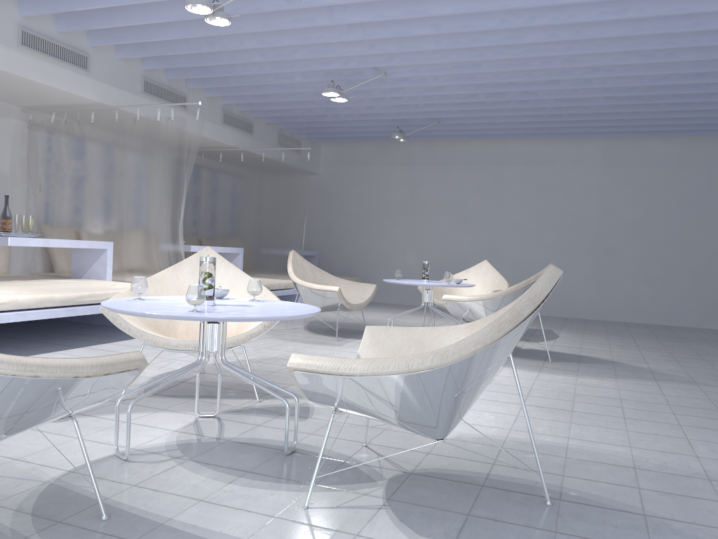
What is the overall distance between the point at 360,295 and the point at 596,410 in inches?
116

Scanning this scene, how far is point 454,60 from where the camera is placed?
211 inches

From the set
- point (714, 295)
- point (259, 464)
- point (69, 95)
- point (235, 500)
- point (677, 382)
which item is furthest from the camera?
point (714, 295)

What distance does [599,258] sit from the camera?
8646 millimetres

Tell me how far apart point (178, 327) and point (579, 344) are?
13.0ft

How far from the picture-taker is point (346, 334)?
19.0 ft

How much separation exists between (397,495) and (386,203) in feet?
26.1

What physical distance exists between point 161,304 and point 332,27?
134 inches

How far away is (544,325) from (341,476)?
5.88 metres

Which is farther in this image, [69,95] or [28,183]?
[28,183]

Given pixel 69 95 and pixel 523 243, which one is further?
pixel 523 243

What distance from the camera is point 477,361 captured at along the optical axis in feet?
5.65

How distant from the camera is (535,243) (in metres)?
8.95

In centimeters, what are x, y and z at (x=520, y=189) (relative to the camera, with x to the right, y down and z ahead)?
(234, -116, 902)

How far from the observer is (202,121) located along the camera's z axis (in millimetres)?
5294

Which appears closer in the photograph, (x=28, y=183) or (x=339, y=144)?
(x=28, y=183)

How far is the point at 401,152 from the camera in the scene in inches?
380

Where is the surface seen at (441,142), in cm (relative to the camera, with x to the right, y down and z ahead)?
(125, -193, 943)

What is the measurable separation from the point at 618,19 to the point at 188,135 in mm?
3478

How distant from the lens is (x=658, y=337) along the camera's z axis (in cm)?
679

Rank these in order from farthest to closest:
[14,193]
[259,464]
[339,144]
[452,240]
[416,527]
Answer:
1. [339,144]
2. [452,240]
3. [14,193]
4. [259,464]
5. [416,527]

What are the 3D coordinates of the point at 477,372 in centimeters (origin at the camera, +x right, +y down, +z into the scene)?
(34, 29, 176)

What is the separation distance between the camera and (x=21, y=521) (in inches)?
65.8
